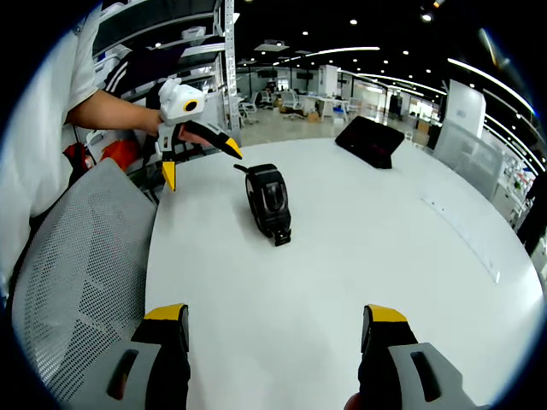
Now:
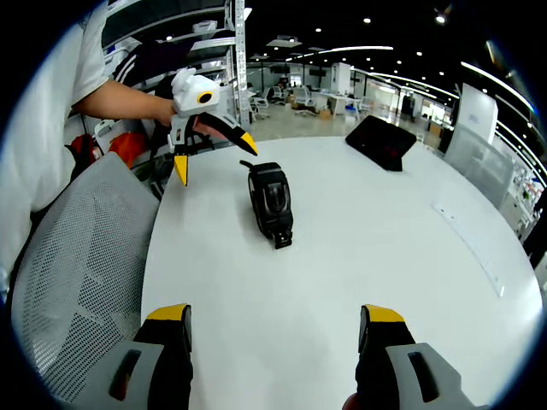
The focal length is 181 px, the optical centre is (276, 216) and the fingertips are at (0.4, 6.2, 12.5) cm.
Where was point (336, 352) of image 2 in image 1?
[336, 352]
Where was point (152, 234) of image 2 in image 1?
[151, 238]
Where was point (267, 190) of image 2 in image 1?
[265, 190]
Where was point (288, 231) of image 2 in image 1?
[286, 229]
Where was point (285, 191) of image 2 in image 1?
[282, 190]
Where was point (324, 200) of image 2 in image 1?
[319, 199]
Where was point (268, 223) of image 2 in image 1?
[267, 221]
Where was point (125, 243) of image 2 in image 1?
[123, 248]
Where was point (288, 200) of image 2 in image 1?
[285, 198]
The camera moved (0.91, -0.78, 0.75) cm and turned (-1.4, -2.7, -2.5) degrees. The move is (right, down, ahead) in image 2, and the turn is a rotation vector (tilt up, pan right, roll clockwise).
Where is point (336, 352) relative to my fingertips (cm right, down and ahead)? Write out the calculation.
In image 1: (336, 352)
Lens distortion: too large to triangulate
Depth ≈ 13.4 cm
Right of the camera ≈ 5.9 cm
Down from the camera ≈ 13.4 cm
From the fingertips = (right, down, depth) - fingertips = (5.9, 13.4, 13.4) - (0.4, 6.2, 12.5) = (5.5, 7.2, 0.9) cm
Between the fingers? no
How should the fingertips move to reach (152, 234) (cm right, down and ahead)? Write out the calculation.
In image 1: (151, 238)
Lens distortion: too large to triangulate
Depth ≈ 25.8 cm
Right of the camera ≈ -21.4 cm
Down from the camera ≈ 3.1 cm
From the fingertips = (right, down, depth) - fingertips = (-21.4, 3.1, 25.8) - (0.4, 6.2, 12.5) = (-21.8, -3.1, 13.3) cm
Between the fingers? no
